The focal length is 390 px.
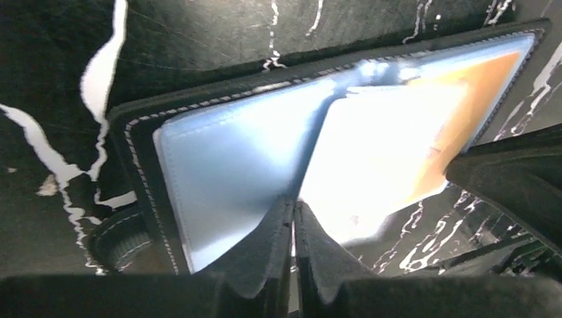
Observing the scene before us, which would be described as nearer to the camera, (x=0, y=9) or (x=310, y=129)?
(x=0, y=9)

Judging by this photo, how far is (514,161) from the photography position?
6.41 inches

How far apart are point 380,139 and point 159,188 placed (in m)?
0.08

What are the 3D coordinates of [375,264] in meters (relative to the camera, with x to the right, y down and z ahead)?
(0.063, 0.070, 0.254)

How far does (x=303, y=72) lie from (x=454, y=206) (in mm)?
180

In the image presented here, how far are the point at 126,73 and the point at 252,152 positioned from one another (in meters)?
0.04

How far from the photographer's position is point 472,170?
0.582 feet

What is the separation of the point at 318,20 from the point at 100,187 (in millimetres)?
80

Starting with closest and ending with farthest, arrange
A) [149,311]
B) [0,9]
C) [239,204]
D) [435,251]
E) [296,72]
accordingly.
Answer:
[149,311]
[0,9]
[296,72]
[239,204]
[435,251]

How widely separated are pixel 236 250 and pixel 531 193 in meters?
0.14

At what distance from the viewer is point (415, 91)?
129 millimetres

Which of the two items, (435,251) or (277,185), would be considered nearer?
(277,185)

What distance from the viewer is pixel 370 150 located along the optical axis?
0.14m

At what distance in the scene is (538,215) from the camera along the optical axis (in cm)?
16.3

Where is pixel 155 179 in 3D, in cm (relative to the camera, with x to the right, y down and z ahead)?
(-3.7, 0.6, 11.4)

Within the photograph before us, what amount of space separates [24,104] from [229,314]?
0.08 meters

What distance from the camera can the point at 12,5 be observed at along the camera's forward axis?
7.7 centimetres

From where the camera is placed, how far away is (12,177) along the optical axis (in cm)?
10.2

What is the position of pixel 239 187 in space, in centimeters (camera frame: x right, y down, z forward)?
(-1.4, 0.9, 12.8)

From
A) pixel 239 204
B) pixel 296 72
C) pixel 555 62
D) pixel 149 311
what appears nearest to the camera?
pixel 149 311

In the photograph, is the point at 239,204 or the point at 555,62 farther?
the point at 555,62

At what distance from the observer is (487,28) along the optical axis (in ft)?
0.44

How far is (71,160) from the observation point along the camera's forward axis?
106mm
